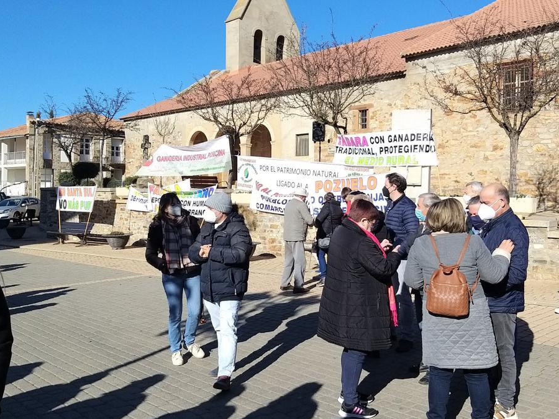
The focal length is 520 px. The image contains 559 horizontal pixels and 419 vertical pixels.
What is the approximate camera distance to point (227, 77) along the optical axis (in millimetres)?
34221

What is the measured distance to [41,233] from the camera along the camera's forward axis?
23416 millimetres

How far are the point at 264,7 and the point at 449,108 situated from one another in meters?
22.6

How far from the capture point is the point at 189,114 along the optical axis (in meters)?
32.5

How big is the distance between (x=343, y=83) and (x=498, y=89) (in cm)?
692

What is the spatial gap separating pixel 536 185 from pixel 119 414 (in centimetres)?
1722

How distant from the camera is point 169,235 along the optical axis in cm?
582

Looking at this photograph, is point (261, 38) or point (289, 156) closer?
point (289, 156)

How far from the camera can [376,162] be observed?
36.8 feet

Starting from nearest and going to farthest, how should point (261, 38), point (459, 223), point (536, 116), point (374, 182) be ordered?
point (459, 223), point (374, 182), point (536, 116), point (261, 38)

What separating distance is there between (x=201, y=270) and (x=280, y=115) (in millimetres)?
22494

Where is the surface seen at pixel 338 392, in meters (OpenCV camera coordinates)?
(0.55, 1.69, 4.77)

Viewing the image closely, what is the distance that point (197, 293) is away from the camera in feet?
19.2

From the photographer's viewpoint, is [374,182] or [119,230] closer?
[374,182]

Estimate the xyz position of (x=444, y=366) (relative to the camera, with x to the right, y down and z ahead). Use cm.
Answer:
(112, 106, 349)

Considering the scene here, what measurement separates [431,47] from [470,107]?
2754 millimetres

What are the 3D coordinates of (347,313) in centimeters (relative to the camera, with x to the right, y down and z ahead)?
(54, 82, 410)

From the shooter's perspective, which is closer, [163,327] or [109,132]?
[163,327]

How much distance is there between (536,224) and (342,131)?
564 inches

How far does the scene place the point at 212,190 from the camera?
596 inches

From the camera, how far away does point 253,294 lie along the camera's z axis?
960cm

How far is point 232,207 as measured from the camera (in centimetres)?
535

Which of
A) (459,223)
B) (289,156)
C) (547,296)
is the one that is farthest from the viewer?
(289,156)
